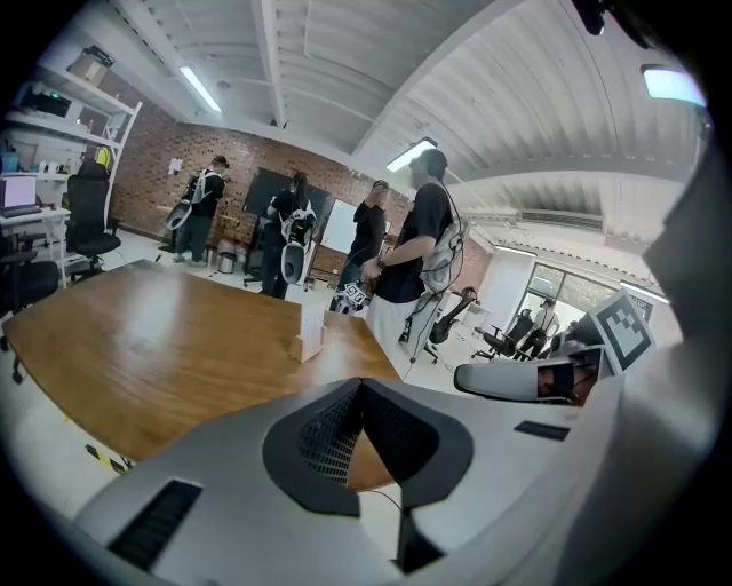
### Report the depth value at the card holder. [meters] Just the number. Don't guess: give "absent" if it isn't shown.
0.41

### Tell me which of pixel x=352, y=237 and pixel x=222, y=285 sits nearer to the lens.
pixel x=222, y=285

### Measured from the camera, is pixel x=523, y=291 farther than pixel x=454, y=255?
yes

